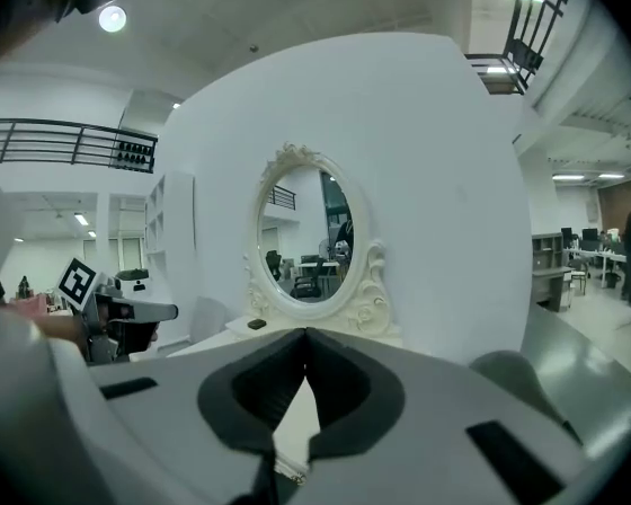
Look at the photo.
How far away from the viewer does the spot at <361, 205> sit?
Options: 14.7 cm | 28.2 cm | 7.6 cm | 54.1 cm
54.1 cm
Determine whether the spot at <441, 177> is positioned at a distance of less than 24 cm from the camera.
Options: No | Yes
No
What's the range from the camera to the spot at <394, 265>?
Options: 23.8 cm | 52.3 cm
52.3 cm
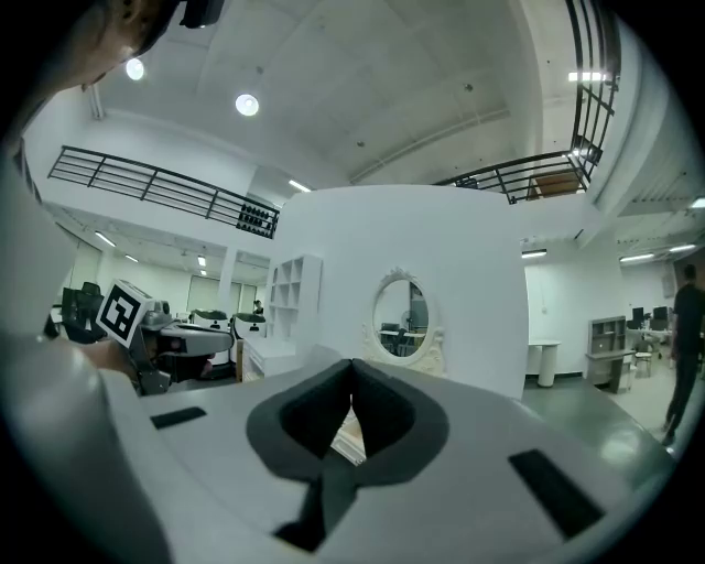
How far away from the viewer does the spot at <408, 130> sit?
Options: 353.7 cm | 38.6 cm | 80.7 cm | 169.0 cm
353.7 cm
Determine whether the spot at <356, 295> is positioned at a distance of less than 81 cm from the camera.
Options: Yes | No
No
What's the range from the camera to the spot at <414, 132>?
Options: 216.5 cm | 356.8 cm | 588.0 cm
356.8 cm
